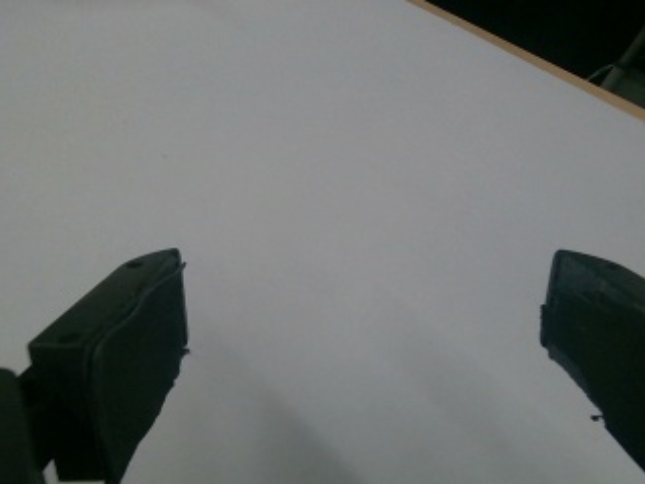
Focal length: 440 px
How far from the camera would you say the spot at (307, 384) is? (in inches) Close to 5.7 in.
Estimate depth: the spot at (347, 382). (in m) Approximately 0.148 m.
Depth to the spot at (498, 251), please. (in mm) Close to 212 mm.
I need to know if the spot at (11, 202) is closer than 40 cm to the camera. yes
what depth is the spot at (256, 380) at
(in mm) About 143 mm.
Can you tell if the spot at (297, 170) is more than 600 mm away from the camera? no
